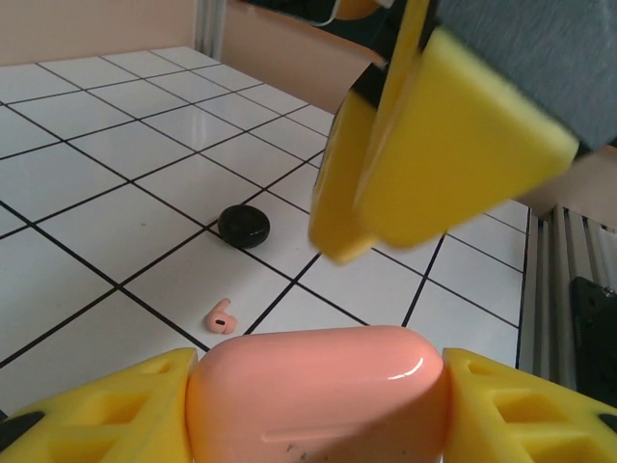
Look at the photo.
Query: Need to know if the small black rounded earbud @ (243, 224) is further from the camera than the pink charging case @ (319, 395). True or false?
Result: True.
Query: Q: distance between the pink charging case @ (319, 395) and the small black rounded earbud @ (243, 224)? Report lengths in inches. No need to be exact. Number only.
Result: 11
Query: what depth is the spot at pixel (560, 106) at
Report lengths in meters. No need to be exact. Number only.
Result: 0.07
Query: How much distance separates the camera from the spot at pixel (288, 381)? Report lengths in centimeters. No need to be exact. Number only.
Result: 8
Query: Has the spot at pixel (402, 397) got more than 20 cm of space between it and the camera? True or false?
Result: False.
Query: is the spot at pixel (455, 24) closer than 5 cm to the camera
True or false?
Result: False.
